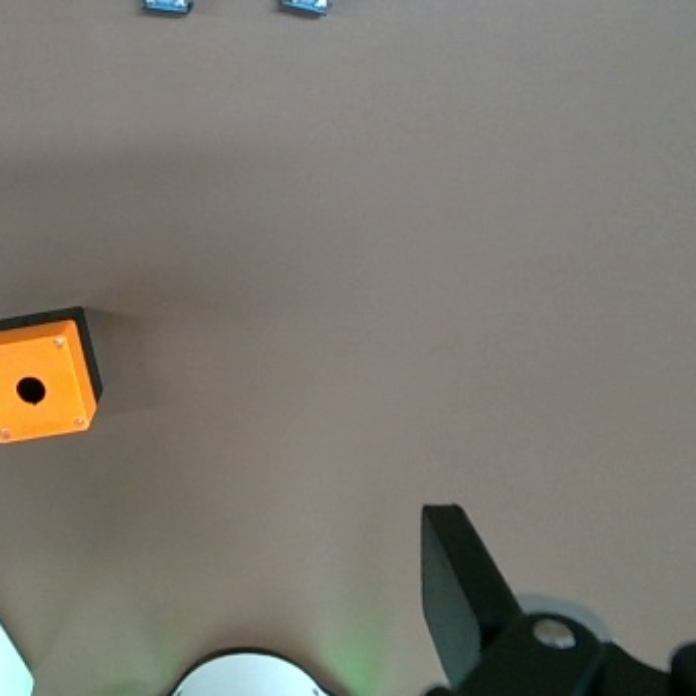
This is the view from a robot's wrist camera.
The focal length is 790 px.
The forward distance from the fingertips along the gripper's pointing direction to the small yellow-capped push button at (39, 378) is 41.4 cm.
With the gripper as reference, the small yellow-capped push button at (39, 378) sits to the left.
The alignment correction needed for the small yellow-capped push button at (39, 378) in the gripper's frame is 13.5 cm left and 9.6 cm down.
